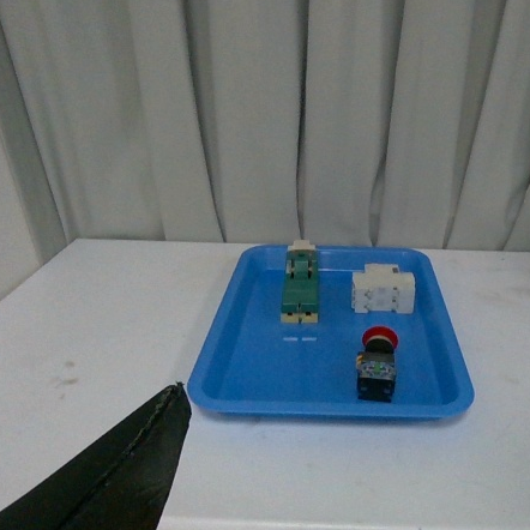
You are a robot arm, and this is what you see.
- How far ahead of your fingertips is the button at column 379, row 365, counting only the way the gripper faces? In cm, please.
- 28cm
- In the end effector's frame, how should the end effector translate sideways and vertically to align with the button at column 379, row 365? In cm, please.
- right by 4cm; down by 22cm
